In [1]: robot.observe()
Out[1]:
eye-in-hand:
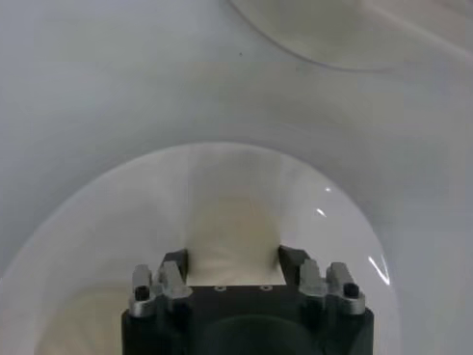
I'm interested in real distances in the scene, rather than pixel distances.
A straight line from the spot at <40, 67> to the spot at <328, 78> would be 231 millimetres long.
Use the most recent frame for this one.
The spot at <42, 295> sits 204 millimetres from the camera.
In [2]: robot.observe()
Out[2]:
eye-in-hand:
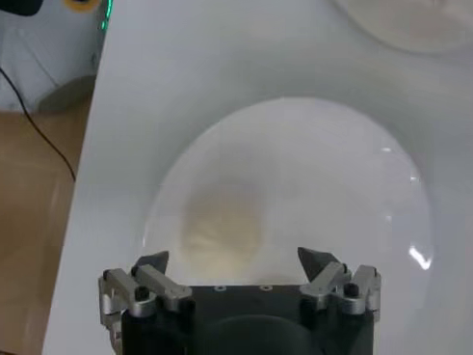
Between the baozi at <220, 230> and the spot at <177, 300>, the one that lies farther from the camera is the baozi at <220, 230>.
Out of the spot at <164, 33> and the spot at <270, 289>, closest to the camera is the spot at <270, 289>.
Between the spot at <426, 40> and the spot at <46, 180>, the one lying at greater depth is the spot at <46, 180>.
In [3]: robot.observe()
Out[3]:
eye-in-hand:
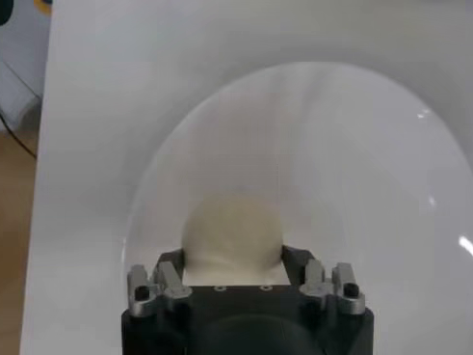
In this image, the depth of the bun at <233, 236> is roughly 235 millimetres.
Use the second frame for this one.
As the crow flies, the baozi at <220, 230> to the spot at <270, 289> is 158 millimetres.
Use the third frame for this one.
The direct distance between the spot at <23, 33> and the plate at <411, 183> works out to 818 millimetres.
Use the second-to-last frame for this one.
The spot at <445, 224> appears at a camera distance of 387 millimetres.
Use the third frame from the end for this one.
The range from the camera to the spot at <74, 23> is 225 millimetres.
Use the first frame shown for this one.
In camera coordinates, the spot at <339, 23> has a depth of 283 millimetres.
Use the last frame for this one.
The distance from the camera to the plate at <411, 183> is 292 millimetres.
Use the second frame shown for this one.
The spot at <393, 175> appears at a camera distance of 343 millimetres.
